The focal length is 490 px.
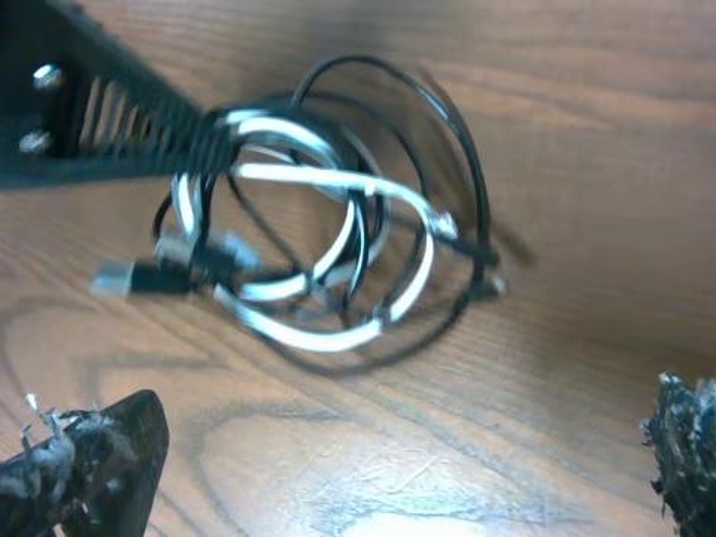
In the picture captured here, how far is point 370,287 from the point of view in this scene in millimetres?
260

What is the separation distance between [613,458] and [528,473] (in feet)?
0.113

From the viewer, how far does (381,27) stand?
1.071ft

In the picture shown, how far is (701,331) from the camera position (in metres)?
0.188

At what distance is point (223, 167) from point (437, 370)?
0.431ft

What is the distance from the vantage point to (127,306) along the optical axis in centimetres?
32.9

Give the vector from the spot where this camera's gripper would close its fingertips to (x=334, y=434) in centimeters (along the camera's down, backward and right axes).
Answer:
(4.7, -14.5, -1.9)

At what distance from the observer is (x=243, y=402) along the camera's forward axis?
0.267 metres

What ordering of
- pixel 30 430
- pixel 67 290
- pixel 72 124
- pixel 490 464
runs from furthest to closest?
pixel 67 290 → pixel 30 430 → pixel 490 464 → pixel 72 124

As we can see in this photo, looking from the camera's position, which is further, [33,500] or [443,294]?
[443,294]

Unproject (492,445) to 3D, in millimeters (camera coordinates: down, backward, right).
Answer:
(77, -207, 59)

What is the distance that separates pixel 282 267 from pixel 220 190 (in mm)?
84

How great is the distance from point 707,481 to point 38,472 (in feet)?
0.340

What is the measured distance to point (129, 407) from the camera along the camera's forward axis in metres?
0.090

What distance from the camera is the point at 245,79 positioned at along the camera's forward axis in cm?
36.4

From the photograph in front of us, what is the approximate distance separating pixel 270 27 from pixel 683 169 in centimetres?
30.4

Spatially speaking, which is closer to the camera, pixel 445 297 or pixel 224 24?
pixel 445 297

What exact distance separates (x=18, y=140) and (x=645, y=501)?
0.832 feet

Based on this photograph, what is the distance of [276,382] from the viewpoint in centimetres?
26.3

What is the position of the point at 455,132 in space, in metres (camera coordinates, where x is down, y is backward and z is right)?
(-0.078, -0.272, 0.056)

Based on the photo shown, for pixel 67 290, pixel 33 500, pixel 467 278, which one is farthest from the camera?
pixel 67 290

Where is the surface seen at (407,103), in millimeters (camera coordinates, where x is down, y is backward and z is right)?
(-101, -294, 31)

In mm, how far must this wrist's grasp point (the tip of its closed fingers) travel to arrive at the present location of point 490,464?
131

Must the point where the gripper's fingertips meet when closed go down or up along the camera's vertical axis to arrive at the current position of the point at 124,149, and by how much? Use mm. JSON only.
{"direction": "up", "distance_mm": 76}

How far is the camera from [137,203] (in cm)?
36.2

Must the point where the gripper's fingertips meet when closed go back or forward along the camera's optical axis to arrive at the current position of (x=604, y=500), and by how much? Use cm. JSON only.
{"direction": "forward", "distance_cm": 8.8}

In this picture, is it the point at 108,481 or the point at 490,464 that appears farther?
the point at 490,464
